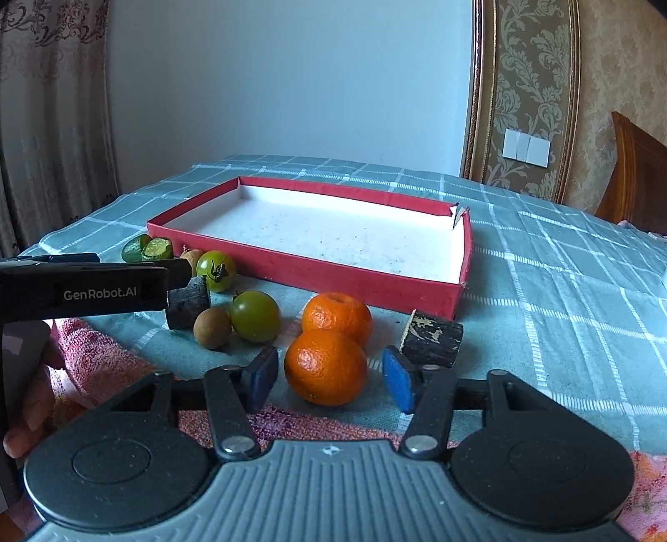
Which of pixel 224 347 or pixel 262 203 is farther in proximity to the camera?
pixel 262 203

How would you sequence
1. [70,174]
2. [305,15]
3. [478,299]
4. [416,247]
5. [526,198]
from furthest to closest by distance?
[70,174], [305,15], [526,198], [416,247], [478,299]

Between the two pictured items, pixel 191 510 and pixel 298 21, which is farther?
pixel 298 21

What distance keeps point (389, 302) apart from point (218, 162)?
64.5 cm

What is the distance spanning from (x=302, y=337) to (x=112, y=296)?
95 millimetres

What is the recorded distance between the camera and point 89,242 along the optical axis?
0.330 metres

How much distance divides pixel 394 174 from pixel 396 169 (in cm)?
4.3

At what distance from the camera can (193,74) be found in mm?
788

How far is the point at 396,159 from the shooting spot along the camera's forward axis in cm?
89.3

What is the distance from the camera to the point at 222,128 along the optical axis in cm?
88.6

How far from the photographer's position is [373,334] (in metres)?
0.214

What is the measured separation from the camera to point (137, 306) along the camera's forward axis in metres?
0.116

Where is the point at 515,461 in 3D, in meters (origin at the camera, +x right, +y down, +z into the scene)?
(0.036, 0.036, 0.045)

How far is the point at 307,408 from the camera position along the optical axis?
159mm

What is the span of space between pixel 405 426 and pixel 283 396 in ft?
0.227

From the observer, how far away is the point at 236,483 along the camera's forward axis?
0.044m

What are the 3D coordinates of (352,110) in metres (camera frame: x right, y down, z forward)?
(0.067, -0.497, 0.830)

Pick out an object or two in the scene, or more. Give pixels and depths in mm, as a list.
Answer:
- red tray (316,273): 240 mm
- pink towel (95,367): 151 mm
- small brown round fruit (212,327): 188 mm
